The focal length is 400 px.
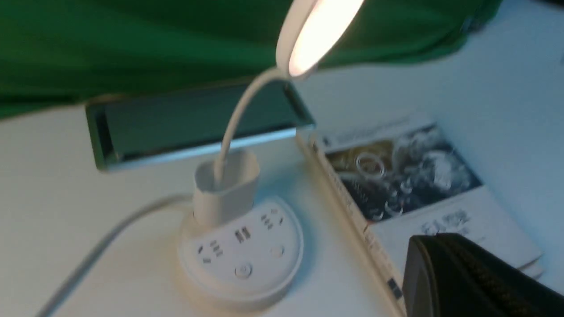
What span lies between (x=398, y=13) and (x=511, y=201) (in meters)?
0.278

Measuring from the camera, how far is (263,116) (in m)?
0.508

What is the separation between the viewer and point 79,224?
1.319ft

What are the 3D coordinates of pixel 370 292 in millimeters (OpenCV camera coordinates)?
(88, 133, 400)

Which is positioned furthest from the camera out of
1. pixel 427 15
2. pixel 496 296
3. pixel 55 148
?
pixel 427 15

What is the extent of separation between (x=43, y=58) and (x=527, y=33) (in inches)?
28.12

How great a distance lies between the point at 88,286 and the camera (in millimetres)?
370

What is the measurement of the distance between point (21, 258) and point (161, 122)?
19.8 cm

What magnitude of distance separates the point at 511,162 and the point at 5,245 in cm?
57.4

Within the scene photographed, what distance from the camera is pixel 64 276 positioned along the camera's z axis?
0.372m

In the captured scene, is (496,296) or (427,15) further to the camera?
(427,15)

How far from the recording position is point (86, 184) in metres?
0.427

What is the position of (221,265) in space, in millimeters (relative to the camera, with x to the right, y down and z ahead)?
(-55, 98, 366)

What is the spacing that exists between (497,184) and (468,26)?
0.279 m

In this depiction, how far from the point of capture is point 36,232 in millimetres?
391

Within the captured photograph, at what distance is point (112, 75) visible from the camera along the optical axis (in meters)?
0.472

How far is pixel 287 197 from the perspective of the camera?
1.479 feet

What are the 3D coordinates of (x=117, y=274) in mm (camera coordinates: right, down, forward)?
(-155, 109, 380)

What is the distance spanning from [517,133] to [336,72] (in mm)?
257

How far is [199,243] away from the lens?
375 mm

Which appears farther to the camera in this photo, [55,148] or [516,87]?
[516,87]

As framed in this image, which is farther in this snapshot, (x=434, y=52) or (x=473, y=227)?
(x=434, y=52)

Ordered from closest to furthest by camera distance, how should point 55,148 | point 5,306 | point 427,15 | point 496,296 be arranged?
point 496,296, point 5,306, point 55,148, point 427,15
